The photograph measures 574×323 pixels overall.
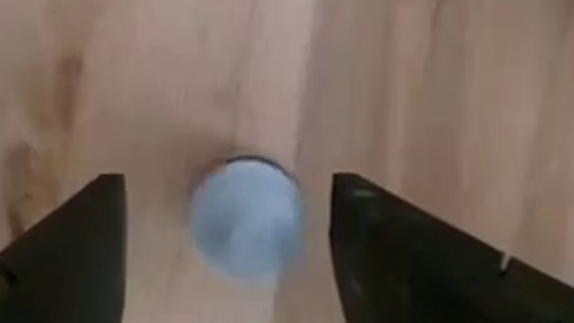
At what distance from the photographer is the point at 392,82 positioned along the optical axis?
0.449ft

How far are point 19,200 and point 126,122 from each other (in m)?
0.026

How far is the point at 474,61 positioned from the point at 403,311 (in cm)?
6.9

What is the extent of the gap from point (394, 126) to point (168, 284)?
5.4 centimetres

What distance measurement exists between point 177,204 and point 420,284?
0.065m

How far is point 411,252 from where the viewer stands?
8.2cm

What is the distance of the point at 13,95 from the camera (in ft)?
0.422

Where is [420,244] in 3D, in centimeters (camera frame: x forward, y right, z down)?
(8.3, 1.5, 0.9)

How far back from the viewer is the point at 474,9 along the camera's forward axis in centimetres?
13.8

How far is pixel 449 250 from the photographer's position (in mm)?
82

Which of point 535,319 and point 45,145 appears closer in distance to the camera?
point 535,319

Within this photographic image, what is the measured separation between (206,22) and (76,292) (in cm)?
7.5

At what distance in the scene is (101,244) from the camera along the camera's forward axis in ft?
0.267

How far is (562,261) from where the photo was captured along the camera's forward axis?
0.466 feet

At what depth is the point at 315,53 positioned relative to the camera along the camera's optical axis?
0.442ft

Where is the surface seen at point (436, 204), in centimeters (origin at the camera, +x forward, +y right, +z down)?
(13.9, 2.8, 0.8)

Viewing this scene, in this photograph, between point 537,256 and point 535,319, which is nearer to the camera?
point 535,319

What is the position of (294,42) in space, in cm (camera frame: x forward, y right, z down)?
(13.4, 0.1, -2.3)

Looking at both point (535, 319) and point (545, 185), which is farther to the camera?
point (545, 185)

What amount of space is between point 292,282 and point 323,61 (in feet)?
0.141

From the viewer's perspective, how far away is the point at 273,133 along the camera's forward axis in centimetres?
13.5
